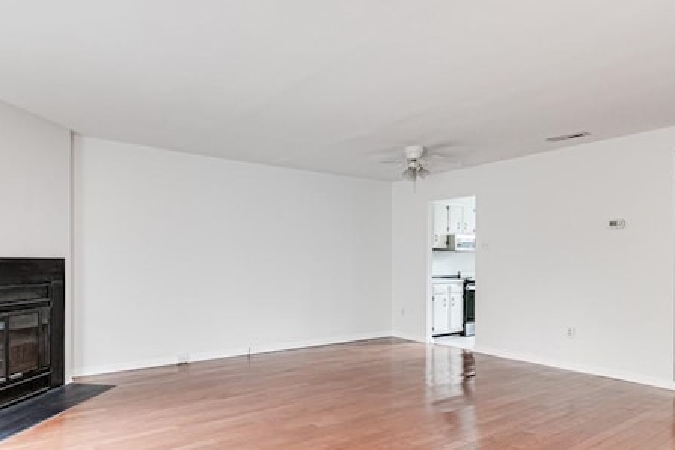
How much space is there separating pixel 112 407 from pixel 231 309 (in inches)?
88.8

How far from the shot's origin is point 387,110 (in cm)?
408

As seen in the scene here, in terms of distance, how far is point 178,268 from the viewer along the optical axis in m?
5.29

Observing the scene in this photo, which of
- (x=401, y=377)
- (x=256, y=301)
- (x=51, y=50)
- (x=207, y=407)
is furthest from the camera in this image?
(x=256, y=301)

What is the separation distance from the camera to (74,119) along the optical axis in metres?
4.11

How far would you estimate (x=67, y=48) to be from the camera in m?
2.75

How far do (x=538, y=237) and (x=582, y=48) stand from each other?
321 centimetres

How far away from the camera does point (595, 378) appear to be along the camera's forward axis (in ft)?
16.6

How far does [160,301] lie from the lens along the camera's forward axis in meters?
5.12

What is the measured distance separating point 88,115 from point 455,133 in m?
3.48

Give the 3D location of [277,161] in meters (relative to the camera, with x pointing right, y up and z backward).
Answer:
(-0.79, 0.80, -6.04)

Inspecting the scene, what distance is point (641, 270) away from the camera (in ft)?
16.5

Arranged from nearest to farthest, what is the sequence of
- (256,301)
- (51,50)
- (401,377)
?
(51,50)
(401,377)
(256,301)

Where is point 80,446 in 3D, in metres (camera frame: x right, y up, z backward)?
(-1.69, -1.46, -2.78)

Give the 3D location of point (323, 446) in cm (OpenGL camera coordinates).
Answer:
(-10, -147, -297)

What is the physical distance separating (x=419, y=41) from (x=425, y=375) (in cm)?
345

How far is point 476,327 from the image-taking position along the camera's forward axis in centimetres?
639

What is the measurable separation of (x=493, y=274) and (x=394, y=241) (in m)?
1.79

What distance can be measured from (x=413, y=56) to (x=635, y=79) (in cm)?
165

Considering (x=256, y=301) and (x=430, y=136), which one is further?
(x=256, y=301)

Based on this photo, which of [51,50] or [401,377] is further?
[401,377]

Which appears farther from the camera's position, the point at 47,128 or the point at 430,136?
the point at 430,136

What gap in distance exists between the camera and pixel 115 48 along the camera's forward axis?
2.77 m
